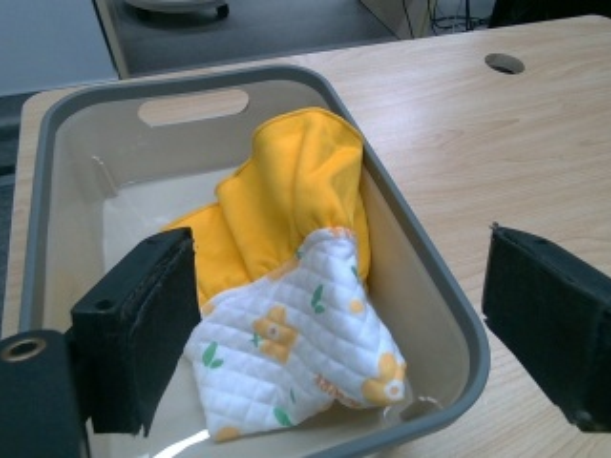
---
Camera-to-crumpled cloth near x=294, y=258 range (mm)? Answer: 235
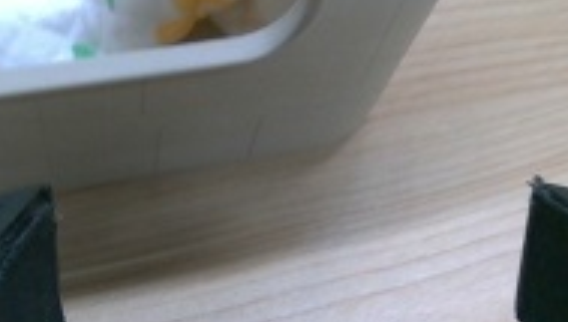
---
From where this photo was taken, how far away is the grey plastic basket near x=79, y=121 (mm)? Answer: 128
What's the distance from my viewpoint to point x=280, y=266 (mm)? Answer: 162
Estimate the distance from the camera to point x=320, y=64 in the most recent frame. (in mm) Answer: 138
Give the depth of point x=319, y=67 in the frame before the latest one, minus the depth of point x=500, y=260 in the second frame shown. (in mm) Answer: 312
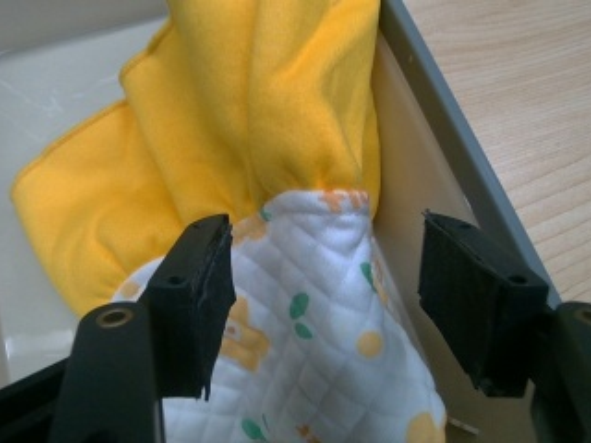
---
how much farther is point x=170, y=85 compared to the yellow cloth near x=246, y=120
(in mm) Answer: 33
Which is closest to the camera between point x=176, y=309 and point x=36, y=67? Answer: point x=176, y=309
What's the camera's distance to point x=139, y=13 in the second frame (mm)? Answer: 151
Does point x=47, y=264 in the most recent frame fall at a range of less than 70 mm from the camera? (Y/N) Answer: N
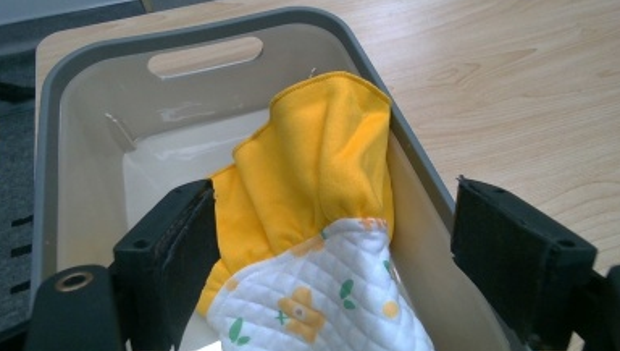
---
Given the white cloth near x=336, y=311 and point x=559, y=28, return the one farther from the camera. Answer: point x=559, y=28
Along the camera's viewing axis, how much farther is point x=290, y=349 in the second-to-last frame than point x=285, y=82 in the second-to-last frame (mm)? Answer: 20
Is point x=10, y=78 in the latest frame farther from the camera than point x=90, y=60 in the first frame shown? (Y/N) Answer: N
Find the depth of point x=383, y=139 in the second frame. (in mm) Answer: 190
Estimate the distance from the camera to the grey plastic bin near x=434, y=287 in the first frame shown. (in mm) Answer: 210
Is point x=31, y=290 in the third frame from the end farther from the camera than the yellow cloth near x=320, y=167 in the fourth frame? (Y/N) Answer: N
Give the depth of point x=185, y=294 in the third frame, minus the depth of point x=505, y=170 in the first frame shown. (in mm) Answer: -320
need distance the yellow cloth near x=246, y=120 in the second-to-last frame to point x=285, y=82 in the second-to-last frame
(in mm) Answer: 17
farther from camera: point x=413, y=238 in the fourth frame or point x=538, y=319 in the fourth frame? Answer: point x=413, y=238 in the fourth frame
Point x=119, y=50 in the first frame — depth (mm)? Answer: 1353
